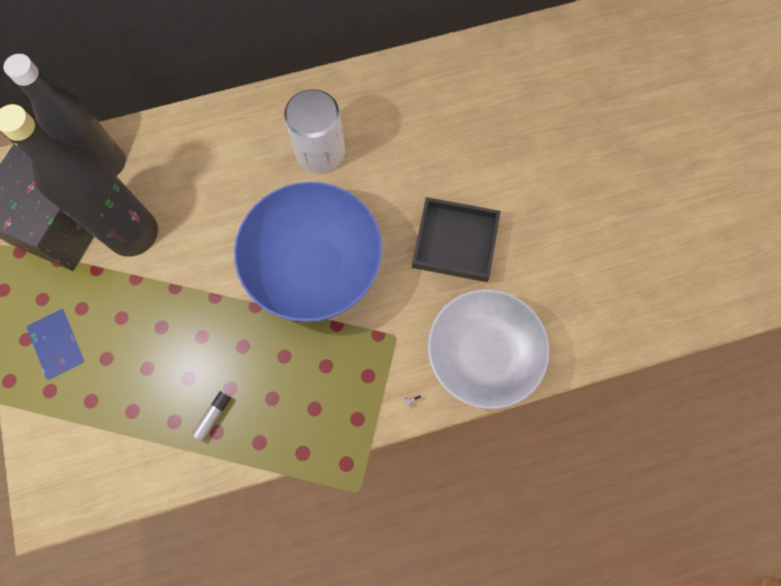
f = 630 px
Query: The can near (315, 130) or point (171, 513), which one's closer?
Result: The can near (315, 130).
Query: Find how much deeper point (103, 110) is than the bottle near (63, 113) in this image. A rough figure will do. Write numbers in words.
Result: Thirty-three centimetres.
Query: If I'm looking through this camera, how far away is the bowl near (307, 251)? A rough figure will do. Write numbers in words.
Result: Ninety centimetres.
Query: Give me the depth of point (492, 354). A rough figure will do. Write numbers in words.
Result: Eighty-five centimetres.
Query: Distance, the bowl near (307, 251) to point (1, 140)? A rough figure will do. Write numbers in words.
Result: One hundred forty-five centimetres.
